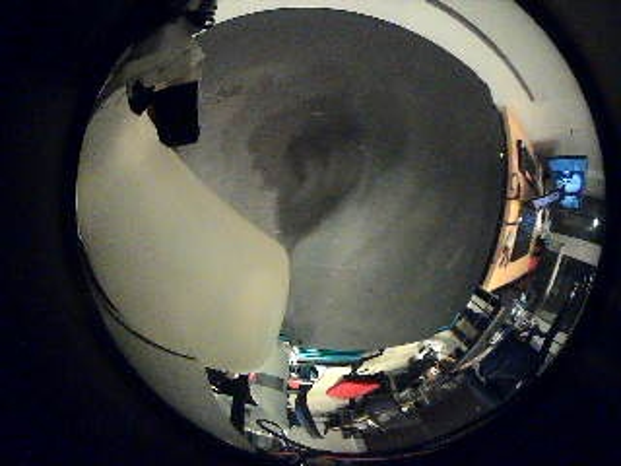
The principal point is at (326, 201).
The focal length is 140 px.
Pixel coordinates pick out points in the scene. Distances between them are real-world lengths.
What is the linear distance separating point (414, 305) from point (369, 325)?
4.31 inches

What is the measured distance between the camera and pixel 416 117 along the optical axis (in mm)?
252

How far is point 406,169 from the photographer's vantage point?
25.1cm

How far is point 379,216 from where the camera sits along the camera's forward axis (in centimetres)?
24.8

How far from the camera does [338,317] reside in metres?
0.243

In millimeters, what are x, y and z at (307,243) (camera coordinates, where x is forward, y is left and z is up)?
(238, 46, -78)

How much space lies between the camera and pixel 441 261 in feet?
0.865

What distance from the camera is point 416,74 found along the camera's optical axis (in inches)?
9.93

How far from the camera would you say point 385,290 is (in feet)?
0.827

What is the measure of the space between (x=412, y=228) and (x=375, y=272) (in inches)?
4.24

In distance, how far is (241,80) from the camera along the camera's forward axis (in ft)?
0.724

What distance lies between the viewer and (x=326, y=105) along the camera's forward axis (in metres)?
0.235

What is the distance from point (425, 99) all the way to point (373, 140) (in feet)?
0.582

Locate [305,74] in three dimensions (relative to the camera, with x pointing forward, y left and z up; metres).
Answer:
(0.231, 0.057, 0.236)

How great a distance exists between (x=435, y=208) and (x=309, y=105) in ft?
1.009

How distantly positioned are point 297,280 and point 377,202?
0.197 metres

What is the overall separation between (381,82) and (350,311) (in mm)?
463

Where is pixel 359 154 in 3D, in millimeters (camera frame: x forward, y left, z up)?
(242, -42, 72)
